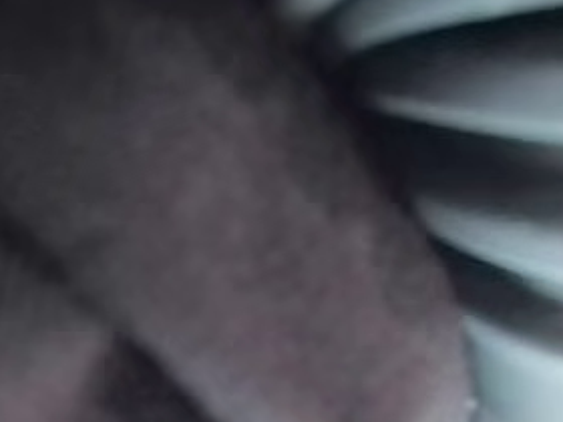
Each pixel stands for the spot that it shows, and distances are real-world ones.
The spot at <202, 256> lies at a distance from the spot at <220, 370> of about 12 mm.
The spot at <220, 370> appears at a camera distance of 61 mm.
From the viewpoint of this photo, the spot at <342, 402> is 70 mm away.
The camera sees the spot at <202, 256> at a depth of 62 mm.
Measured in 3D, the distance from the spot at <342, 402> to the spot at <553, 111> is 38 mm.
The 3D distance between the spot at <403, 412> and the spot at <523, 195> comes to 30 mm.
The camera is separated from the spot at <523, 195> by 73 mm.
